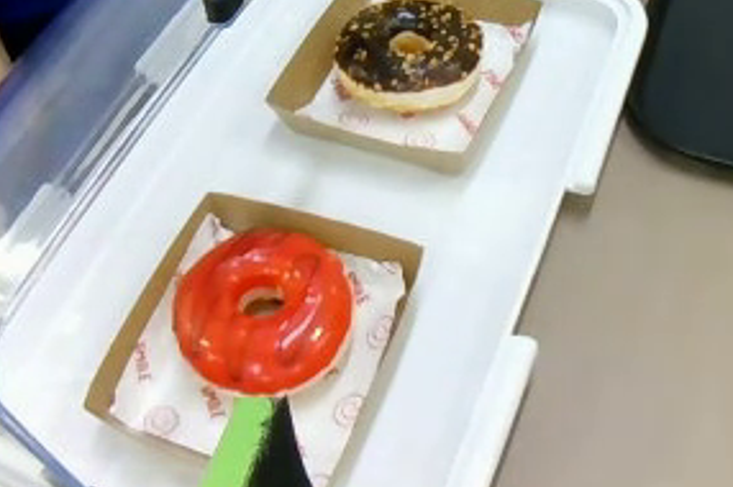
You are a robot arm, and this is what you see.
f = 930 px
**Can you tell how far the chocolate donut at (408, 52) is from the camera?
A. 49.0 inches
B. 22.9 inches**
B

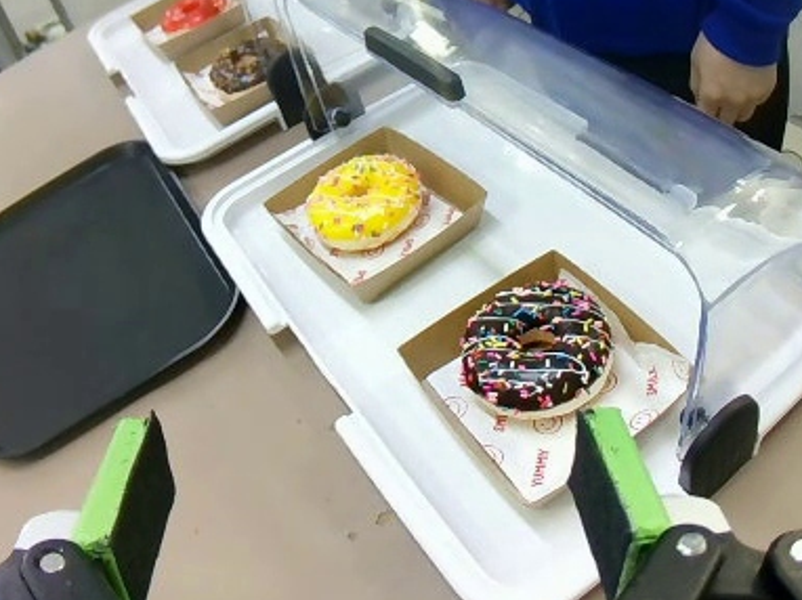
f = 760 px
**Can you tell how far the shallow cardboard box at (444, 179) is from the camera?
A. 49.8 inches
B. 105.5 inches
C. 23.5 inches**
C

